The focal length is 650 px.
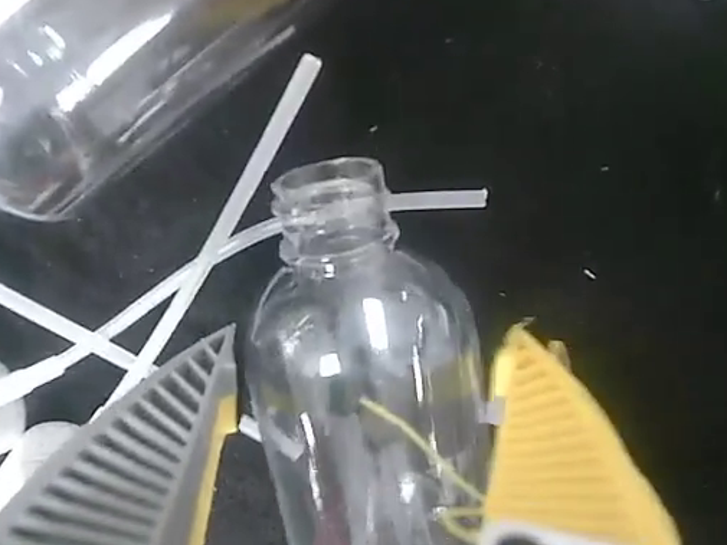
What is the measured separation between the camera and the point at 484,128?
0.16m

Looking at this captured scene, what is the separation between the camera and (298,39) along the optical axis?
151 millimetres

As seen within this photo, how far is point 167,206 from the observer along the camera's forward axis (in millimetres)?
162

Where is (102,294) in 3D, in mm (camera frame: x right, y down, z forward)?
(-69, 6, 169)

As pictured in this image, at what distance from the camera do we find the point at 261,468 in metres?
0.18

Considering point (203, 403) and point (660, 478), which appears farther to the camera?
point (660, 478)

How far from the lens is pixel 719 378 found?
167 mm

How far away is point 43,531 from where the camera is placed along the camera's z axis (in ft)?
0.26

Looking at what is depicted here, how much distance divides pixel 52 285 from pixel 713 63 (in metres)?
0.17

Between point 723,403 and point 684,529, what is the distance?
3.7 centimetres

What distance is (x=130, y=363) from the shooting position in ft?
0.57

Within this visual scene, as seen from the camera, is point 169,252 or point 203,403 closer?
point 203,403

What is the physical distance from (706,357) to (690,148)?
0.05 m

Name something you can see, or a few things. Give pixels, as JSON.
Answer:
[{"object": "open-necked clear bottle", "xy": [353, 351]}]

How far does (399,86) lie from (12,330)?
0.12 metres

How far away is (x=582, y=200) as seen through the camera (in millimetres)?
159

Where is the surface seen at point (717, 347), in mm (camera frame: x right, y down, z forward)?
(87, 18, 165)

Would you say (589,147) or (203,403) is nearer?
(203,403)
